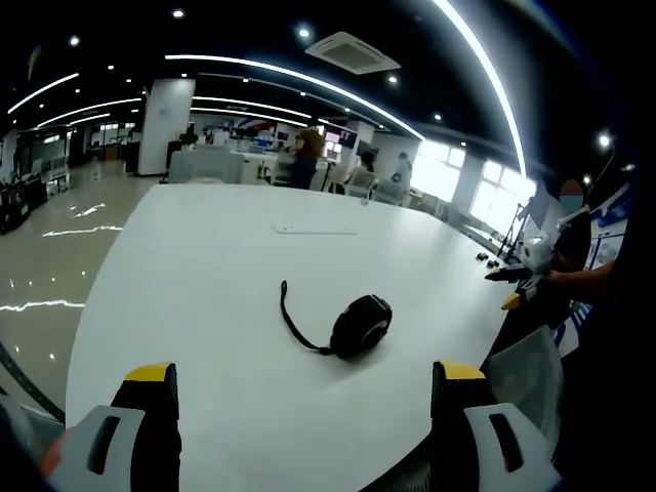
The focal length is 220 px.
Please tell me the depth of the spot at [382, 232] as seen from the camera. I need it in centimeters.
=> about 90 centimeters
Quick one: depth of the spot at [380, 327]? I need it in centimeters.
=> about 28 centimeters
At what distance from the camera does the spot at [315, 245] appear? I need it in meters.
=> about 0.60 meters
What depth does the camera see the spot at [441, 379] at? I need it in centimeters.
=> about 8 centimeters
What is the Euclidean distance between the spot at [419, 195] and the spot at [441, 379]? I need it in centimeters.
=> about 626 centimeters
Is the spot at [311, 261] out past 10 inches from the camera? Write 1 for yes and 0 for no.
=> 1
